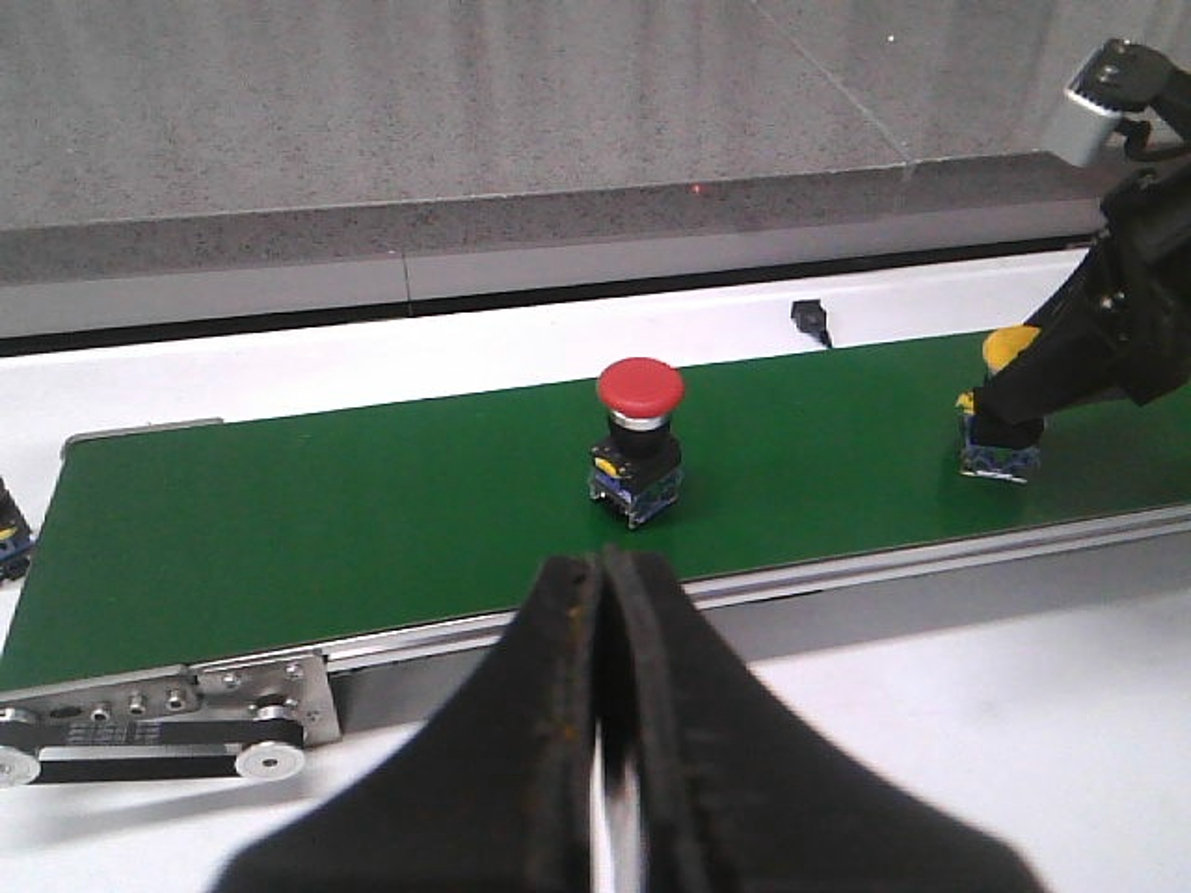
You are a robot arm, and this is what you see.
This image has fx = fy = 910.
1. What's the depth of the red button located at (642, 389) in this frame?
15.1 in.
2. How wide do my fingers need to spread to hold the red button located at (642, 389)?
1.4 in.
